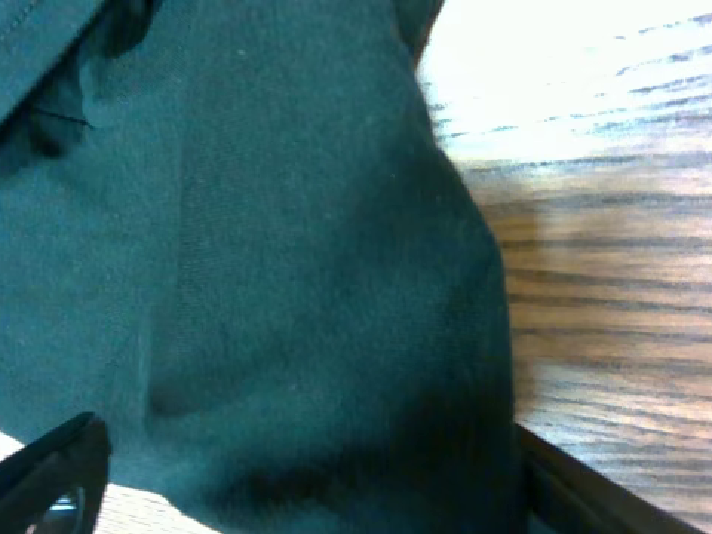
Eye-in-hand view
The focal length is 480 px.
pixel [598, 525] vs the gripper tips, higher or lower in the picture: lower
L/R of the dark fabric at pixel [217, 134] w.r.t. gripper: left
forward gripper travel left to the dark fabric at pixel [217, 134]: 24 mm
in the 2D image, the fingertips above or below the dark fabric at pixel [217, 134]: below
